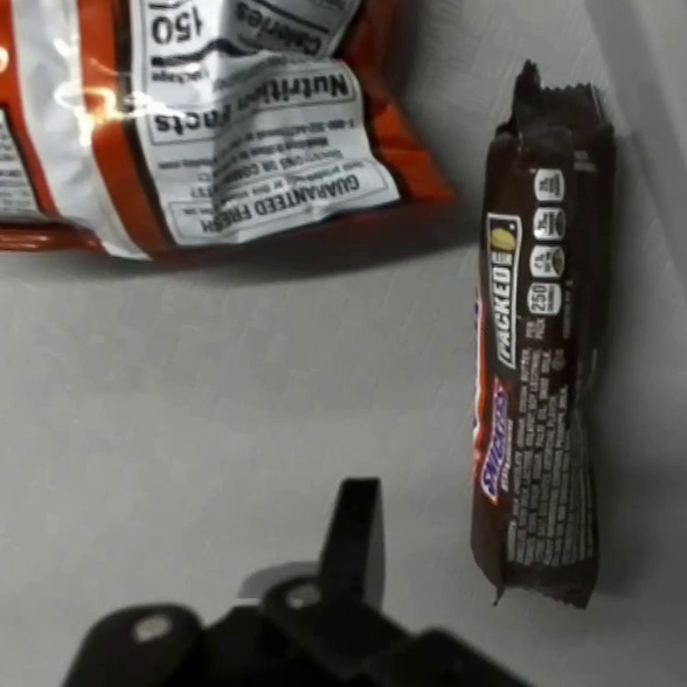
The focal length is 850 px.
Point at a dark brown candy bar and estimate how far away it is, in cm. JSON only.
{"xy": [550, 165], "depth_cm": 19.4}
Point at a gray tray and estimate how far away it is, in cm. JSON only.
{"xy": [26, 442], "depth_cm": 25.4}
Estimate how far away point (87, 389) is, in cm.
24.8
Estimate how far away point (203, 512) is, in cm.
25.6
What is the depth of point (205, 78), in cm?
16.9
